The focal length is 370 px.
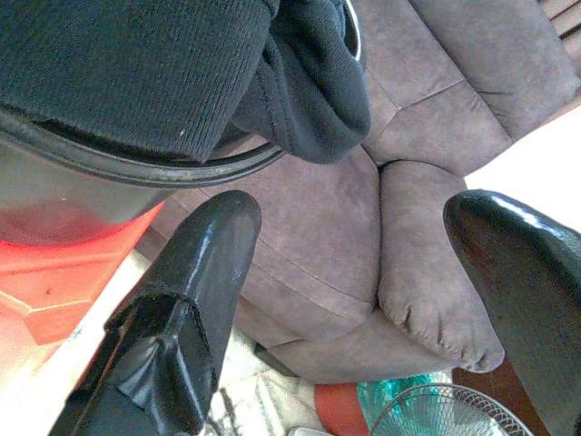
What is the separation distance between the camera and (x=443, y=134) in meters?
0.992

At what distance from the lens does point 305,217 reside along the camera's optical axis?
2.117ft

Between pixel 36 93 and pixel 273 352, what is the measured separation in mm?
793

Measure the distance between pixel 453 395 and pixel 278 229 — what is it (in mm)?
447

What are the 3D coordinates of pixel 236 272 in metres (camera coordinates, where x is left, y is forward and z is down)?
(0.012, 0.084, 0.013)

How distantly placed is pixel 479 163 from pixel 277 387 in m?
0.824

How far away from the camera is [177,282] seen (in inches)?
2.45

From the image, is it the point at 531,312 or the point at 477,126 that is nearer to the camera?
the point at 531,312

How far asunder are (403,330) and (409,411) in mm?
171

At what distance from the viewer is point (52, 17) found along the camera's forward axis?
0.096m

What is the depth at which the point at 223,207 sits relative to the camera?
9.3cm

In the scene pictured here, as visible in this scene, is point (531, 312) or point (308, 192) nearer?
point (531, 312)

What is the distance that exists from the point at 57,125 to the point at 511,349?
0.134 metres

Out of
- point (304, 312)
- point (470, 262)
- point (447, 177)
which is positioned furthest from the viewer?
point (447, 177)

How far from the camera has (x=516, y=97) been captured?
96.1 centimetres

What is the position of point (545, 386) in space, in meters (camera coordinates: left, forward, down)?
(-0.047, 0.068, 0.032)

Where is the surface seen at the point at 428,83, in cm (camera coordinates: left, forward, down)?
(-35.0, 91.9, -33.1)

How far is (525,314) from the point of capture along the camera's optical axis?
0.074 metres

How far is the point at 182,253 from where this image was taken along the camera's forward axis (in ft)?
0.223

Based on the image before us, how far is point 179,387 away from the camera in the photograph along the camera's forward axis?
61 millimetres

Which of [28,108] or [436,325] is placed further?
[436,325]

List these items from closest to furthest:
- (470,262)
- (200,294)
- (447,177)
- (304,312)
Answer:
(200,294) < (470,262) < (304,312) < (447,177)

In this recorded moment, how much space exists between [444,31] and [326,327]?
737 mm
